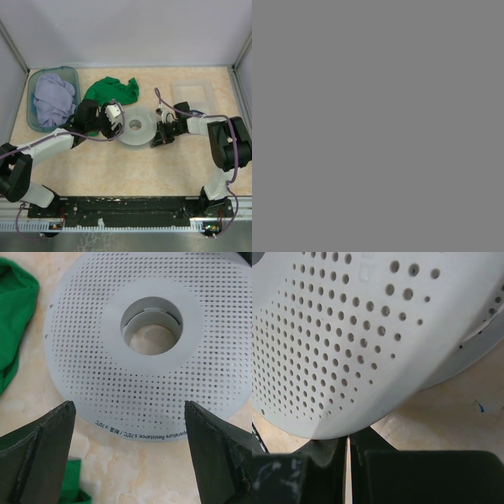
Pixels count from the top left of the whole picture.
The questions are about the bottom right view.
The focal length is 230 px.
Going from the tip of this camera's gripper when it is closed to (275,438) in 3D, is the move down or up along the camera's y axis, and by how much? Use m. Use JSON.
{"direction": "down", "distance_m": 0.056}

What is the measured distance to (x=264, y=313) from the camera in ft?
0.288

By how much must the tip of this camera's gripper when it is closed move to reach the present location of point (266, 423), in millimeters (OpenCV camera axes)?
(-128, 39, 137)

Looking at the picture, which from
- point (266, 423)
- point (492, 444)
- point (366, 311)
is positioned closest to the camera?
point (366, 311)

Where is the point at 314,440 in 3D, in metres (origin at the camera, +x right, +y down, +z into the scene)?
(-0.025, 0.025, 0.088)

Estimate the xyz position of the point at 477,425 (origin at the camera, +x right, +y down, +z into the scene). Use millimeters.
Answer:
(48, 23, 115)

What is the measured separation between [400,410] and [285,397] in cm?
7.2

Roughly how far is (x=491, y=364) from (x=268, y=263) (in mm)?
100

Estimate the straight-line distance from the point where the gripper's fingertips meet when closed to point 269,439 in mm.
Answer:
201

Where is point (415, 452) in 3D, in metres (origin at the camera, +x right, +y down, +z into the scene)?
(0.006, 0.011, 0.035)

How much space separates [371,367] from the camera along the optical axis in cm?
6.6

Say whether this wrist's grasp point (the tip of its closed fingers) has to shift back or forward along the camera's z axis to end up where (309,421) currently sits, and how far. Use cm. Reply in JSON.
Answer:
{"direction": "back", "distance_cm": 5.9}

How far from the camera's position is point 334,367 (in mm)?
73

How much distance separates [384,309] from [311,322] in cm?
2.8

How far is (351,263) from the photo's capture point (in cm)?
6.1

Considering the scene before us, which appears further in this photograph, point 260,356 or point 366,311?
point 260,356

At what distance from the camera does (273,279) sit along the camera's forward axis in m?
0.080

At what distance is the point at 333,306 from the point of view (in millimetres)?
67

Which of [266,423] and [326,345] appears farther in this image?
[266,423]

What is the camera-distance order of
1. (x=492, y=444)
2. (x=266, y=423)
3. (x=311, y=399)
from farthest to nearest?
(x=266, y=423) → (x=492, y=444) → (x=311, y=399)

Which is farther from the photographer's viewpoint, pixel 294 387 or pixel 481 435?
pixel 481 435

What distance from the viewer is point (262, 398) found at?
0.106 metres

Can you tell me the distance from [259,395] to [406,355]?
0.083m

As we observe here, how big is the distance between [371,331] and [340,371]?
1.8 centimetres

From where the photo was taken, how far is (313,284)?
7.0cm

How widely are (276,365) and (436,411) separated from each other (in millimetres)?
85

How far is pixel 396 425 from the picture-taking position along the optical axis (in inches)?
5.77
